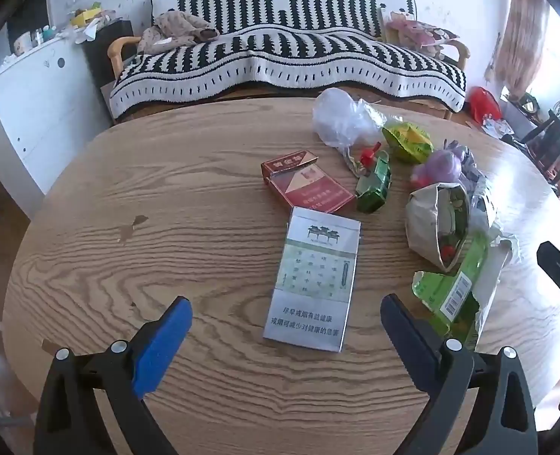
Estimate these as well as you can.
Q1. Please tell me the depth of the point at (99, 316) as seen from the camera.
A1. About 6.4 in.

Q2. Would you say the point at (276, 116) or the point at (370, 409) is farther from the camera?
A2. The point at (276, 116).

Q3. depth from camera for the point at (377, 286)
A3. About 7.1 in.

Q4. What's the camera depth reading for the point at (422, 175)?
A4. About 8.3 in.

